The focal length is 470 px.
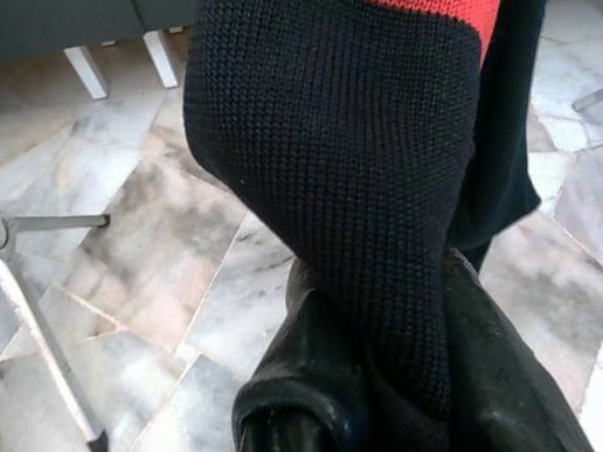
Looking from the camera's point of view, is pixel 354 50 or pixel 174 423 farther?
pixel 174 423

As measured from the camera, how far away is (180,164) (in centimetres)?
107.5

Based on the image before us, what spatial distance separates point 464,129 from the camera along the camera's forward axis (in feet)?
0.226

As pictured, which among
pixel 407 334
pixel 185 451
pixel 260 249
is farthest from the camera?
pixel 260 249

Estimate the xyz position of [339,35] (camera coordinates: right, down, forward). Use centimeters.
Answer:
(0.5, -2.7, 6.6)

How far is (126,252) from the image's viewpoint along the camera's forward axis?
3.116ft

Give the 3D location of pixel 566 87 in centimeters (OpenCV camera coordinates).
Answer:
(61.0, -32.0, 107.2)

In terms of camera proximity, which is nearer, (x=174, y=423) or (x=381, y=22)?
(x=381, y=22)

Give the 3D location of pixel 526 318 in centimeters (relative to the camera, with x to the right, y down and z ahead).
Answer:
(37.5, 15.4, 77.7)

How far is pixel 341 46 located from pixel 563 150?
1059 millimetres

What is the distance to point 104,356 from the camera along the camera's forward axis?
0.827 metres

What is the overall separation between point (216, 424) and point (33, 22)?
2.814 ft

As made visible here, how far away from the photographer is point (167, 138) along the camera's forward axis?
3.704 feet

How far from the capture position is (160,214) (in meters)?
0.997

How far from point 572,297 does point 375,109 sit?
863 mm

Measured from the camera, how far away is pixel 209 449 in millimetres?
721

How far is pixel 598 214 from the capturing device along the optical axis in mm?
874

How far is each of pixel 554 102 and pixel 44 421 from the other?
1.195 m

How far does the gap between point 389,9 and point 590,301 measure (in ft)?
2.859

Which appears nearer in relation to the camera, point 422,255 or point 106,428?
point 422,255

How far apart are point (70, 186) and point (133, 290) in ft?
1.148

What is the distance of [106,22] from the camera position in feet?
3.159

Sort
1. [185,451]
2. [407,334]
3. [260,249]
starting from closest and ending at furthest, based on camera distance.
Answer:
[407,334] < [185,451] < [260,249]
